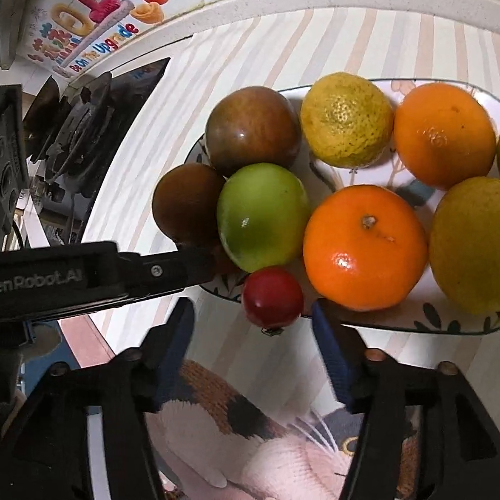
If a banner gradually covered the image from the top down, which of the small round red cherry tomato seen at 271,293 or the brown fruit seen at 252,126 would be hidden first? the brown fruit
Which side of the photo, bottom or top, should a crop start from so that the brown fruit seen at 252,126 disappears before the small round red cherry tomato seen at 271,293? top
